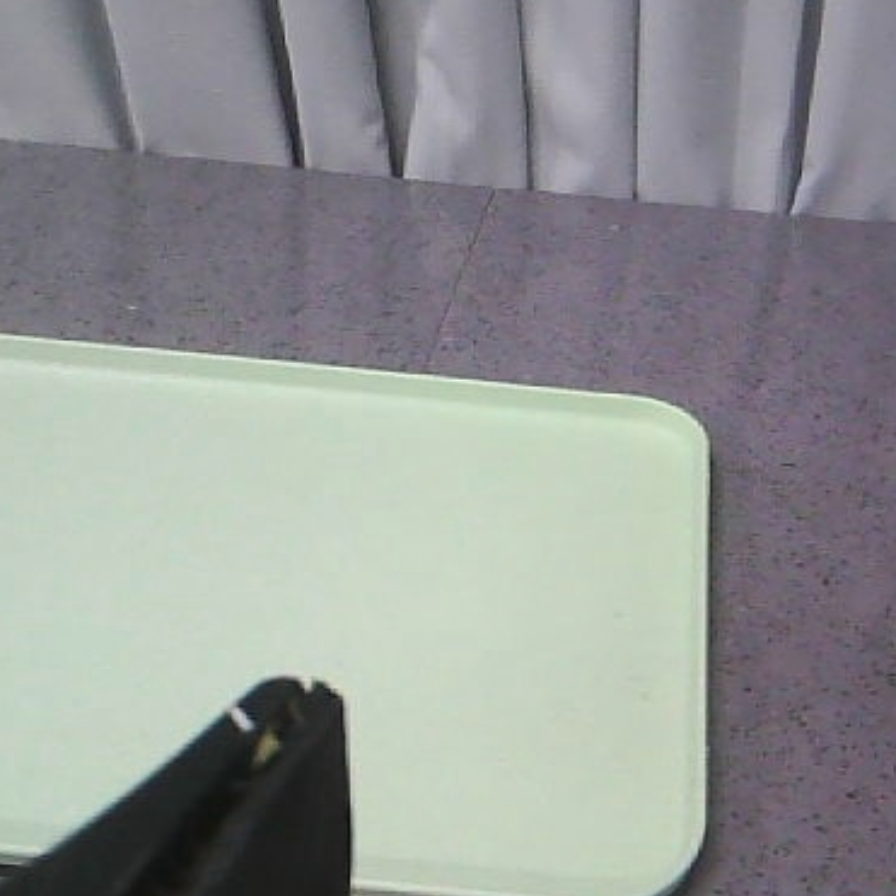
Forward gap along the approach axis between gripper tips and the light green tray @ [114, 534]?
About 0.312 meters

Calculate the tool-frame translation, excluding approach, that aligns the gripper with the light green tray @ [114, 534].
0.199 meters to the left, 0.126 meters down

